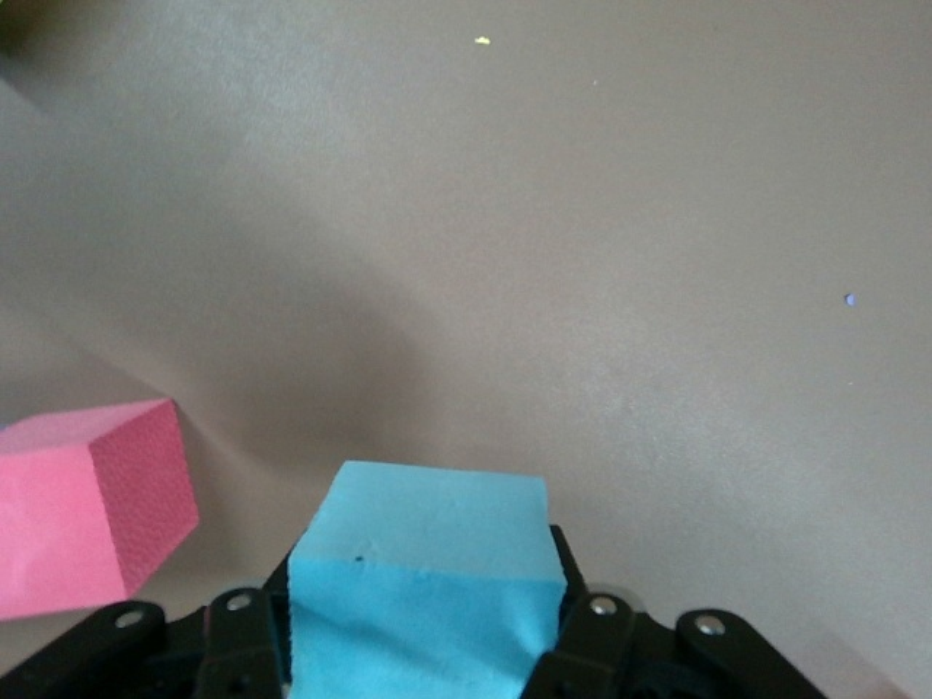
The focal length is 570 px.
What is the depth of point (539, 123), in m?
0.23
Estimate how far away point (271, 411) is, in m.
0.25
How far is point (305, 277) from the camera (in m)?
0.24
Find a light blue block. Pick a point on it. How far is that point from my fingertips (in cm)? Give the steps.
Where the fingertips would meet: pixel (435, 569), depth ≈ 16.4 cm
Light blue block: pixel (425, 571), depth ≈ 11.8 cm
Forward = object depth - fingertip depth = 11.8 - 16.4 = -4.6 cm
Right of the fingertips ≈ 0.1 cm
Down from the fingertips ≈ -1.7 cm
Straight-line distance = sqrt(forward^2 + right^2 + down^2) = sqrt((-4.6)^2 + 0.1^2 + (-1.7)^2) = 4.9 cm
